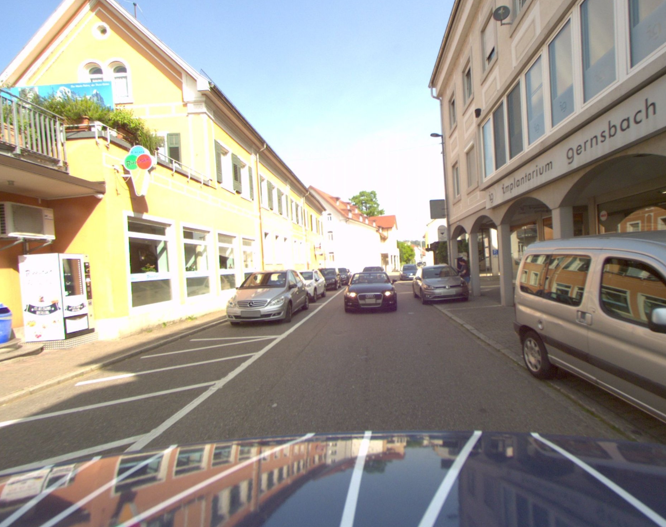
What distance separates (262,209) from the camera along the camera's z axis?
18907 millimetres

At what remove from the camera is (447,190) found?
16516 mm

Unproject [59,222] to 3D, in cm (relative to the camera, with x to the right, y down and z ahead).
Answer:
(-625, -94, 834)

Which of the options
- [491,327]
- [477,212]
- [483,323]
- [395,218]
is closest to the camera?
[491,327]

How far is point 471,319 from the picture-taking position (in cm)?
868

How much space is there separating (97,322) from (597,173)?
431 inches

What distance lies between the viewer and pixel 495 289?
15.9 meters

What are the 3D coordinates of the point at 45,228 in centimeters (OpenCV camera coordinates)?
(-610, -73, 776)

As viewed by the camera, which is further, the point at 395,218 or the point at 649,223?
the point at 395,218

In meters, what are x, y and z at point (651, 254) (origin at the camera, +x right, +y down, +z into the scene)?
(2.77, -0.08, 2.52)

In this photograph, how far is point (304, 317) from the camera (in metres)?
11.4

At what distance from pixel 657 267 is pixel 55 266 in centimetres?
968

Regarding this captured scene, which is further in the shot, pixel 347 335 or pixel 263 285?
pixel 263 285

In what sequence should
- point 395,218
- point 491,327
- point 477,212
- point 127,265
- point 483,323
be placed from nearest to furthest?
1. point 491,327
2. point 483,323
3. point 127,265
4. point 477,212
5. point 395,218

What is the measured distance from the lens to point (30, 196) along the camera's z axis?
24.9 ft

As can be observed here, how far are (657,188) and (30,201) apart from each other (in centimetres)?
1470

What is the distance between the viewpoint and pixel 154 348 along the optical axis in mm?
7831

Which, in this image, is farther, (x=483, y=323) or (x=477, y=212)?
(x=477, y=212)

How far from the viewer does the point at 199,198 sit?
1231 centimetres

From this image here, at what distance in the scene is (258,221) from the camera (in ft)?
58.9

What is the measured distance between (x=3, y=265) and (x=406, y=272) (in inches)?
1069

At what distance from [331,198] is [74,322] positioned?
48.4 m

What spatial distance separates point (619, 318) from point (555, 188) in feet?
16.2
